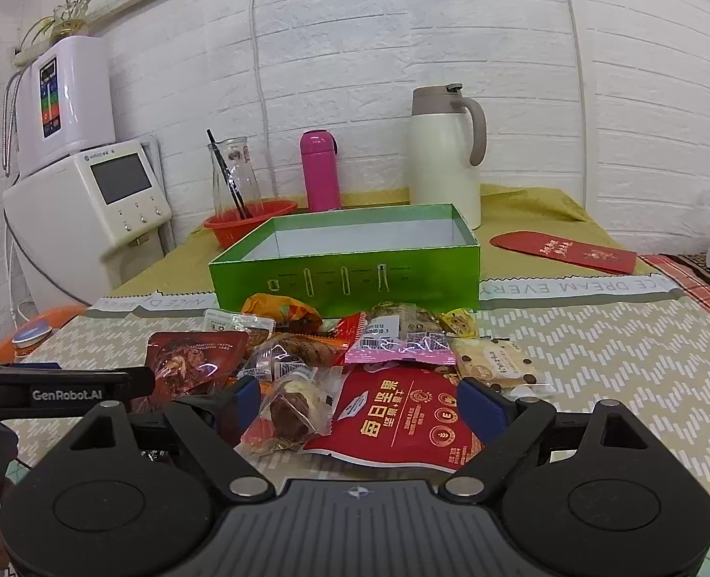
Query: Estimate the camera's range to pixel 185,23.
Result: 0.629 metres.
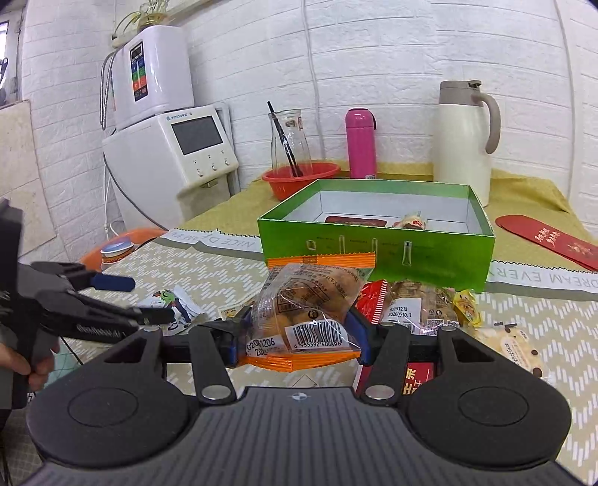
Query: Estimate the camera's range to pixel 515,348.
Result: 0.171 metres.
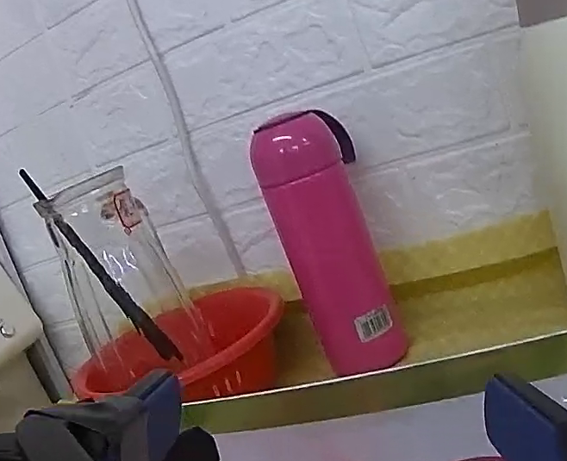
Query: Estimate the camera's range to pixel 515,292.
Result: 0.480 metres.
